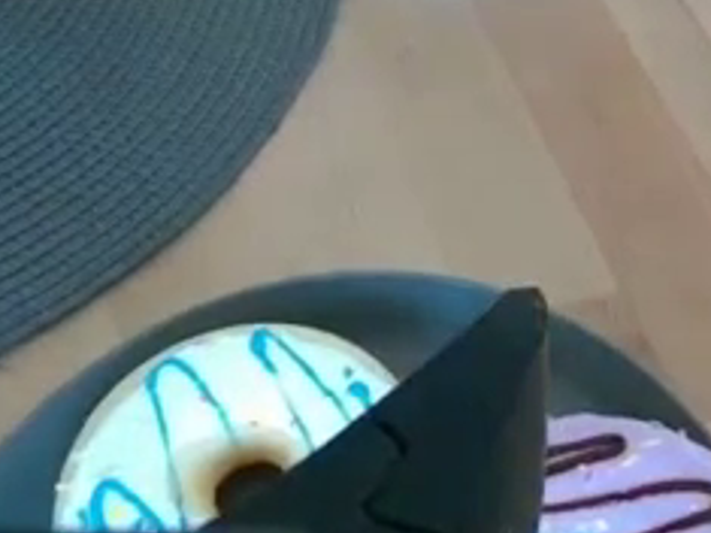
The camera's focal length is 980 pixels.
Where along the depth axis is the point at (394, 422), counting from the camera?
Approximately 3.0 in.
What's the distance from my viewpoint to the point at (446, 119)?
Approximately 12.9 in.
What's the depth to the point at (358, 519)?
I'd say 2.5 in.
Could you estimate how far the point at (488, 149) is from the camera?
12.5 in, roughly.
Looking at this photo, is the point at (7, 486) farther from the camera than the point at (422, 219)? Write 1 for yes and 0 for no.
0
